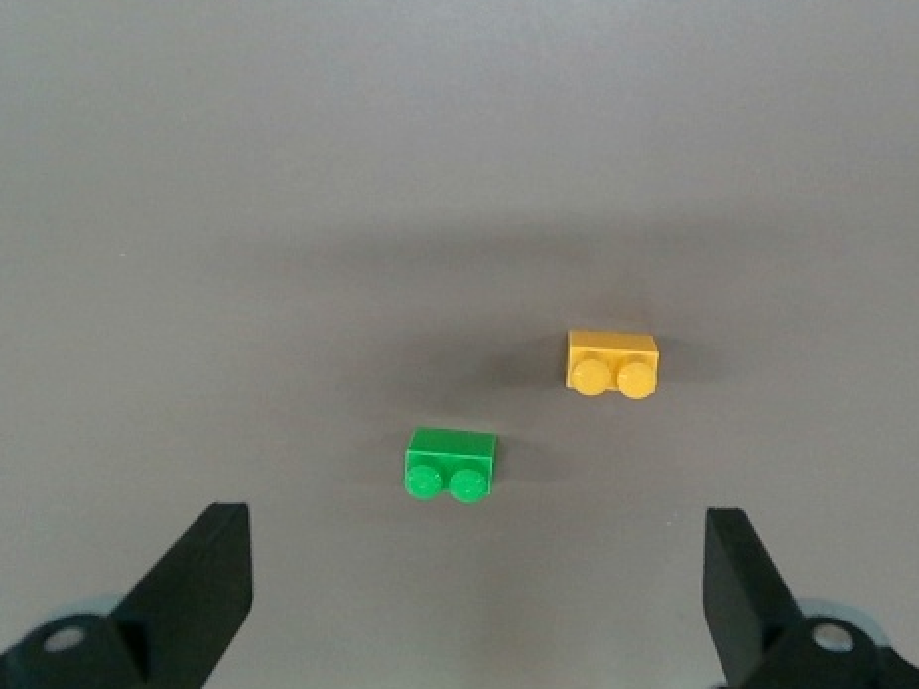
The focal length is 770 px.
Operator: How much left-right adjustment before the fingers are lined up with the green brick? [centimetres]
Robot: left by 5.0
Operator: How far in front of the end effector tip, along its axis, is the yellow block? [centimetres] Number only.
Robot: 36.3
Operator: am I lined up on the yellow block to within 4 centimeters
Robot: No.
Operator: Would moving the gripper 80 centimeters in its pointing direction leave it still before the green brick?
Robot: No.
